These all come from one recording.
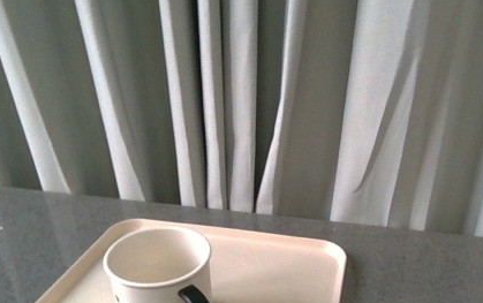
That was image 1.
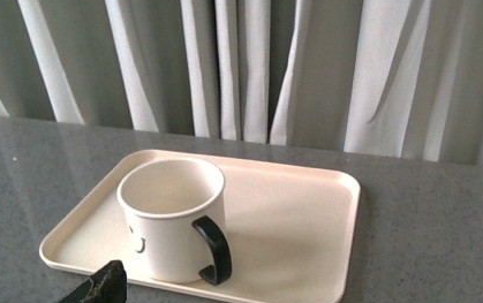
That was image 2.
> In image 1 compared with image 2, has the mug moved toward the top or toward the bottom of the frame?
toward the bottom
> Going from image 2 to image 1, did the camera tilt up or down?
up
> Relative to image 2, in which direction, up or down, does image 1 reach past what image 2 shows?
up
